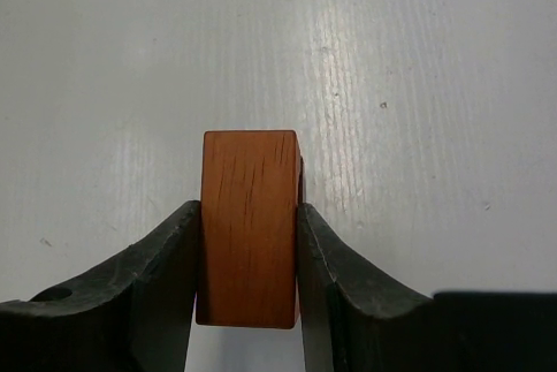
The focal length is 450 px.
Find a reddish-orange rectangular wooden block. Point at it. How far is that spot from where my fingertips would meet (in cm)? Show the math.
Where the fingertips would meet: at (247, 213), depth ≈ 14.9 cm
Reddish-orange rectangular wooden block: at (251, 167), depth ≈ 14.4 cm
Ahead = object depth - fingertip depth = 14.4 - 14.9 = -0.5 cm
Right of the fingertips ≈ 0.1 cm
Down from the fingertips ≈ -1.5 cm
Total distance = sqrt(ahead^2 + right^2 + down^2) = sqrt((-0.5)^2 + 0.1^2 + (-1.5)^2) = 1.6 cm
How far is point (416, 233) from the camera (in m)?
0.201
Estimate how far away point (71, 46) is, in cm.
24.6
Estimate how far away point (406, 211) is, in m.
0.203
